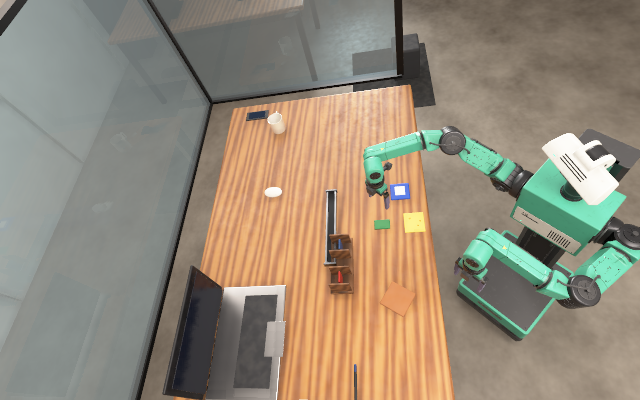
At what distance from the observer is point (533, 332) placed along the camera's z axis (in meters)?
2.053

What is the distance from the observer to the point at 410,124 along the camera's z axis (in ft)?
6.547

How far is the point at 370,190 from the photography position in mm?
1426

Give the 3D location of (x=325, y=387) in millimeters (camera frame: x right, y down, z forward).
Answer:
(21, 714, 1421)

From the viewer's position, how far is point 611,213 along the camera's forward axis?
1.144 meters

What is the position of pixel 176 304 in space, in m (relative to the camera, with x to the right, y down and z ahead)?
(-0.995, 0.724, 2.587)

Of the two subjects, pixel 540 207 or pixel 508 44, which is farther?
pixel 508 44

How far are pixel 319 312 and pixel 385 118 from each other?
3.613 feet

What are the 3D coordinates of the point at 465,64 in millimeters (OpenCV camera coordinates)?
(1247, -1161, 3199)

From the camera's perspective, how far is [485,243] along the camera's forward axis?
1.093 metres

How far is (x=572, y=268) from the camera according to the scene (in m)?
2.182

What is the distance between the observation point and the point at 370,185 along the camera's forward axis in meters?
1.400

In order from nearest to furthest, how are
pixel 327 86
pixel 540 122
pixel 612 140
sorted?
1. pixel 612 140
2. pixel 327 86
3. pixel 540 122

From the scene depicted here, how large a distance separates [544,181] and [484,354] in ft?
4.013

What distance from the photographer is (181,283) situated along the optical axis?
2.664 m

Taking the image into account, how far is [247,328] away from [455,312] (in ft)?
4.139

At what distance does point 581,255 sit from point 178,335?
2237mm

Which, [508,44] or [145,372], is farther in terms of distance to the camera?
[508,44]

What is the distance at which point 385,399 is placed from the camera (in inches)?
53.54

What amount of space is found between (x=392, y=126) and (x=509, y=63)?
1.769 m

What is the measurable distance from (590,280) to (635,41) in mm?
2957

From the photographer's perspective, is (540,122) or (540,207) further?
(540,122)

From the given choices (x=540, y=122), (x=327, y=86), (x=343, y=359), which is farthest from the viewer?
(x=540, y=122)
